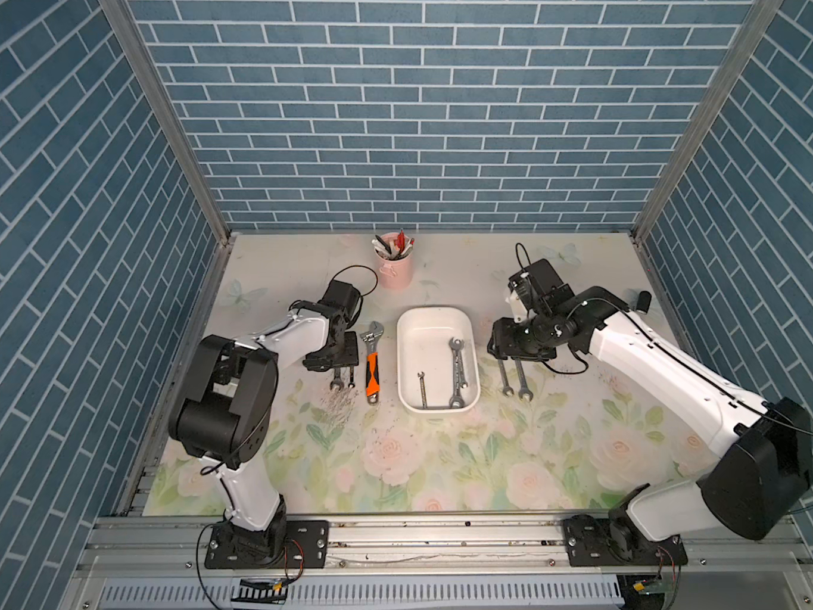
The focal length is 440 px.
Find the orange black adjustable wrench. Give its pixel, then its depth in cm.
(376, 330), 101.9 cm
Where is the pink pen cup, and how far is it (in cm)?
(391, 274), 104.0 cm
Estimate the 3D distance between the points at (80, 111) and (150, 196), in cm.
23.4
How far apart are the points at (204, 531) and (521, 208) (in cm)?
99.5
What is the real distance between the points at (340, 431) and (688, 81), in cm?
103.3
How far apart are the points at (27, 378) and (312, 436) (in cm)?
46.3
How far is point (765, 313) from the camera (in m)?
0.829
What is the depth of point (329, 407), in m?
0.909
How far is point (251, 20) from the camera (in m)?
0.837
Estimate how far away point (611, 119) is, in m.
1.007
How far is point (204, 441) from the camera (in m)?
0.485
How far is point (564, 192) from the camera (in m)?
1.167
